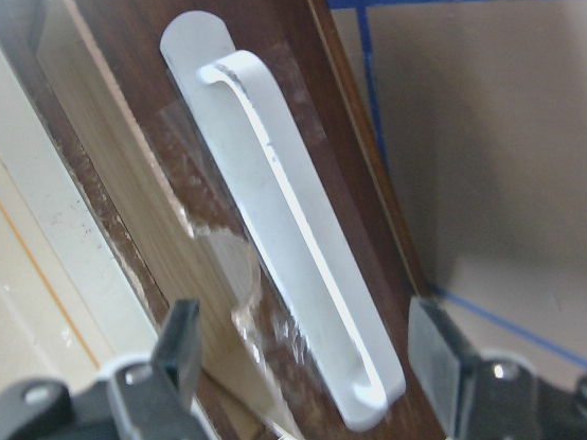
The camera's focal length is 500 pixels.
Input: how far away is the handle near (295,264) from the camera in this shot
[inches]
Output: 8.4
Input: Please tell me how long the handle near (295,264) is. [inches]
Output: 7.1
